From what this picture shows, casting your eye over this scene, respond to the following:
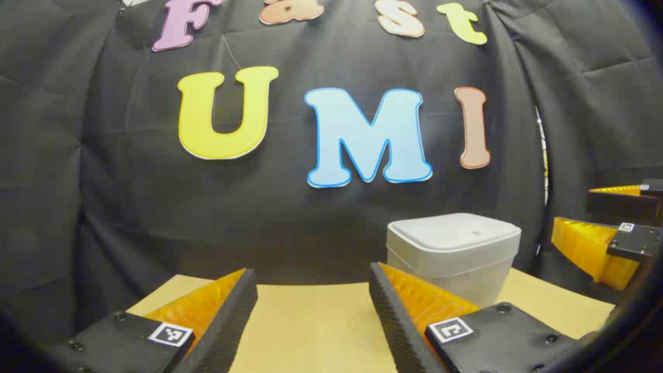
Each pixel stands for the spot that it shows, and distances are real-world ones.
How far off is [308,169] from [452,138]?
51.0cm

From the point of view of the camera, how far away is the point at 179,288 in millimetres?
623

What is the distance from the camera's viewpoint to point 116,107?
25.83 inches

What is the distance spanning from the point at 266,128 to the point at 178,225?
1.613 ft

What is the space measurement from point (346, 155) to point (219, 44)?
2.147 ft

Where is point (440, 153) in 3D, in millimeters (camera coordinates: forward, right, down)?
(773, 370, -117)

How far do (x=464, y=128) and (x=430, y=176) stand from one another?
0.246m

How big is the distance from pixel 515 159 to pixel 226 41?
1242 millimetres

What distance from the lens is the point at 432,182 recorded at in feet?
2.537

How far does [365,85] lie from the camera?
0.753 metres

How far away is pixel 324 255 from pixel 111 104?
3.506ft

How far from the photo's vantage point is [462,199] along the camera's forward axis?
2.614ft

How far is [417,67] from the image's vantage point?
2.495 ft

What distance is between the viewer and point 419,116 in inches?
29.92

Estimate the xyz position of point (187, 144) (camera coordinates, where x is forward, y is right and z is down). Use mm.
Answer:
(706, -476, -149)

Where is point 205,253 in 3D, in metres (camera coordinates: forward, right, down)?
(0.749, -0.424, 0.274)

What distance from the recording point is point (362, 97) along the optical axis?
0.756 meters

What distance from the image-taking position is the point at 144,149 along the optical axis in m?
0.691
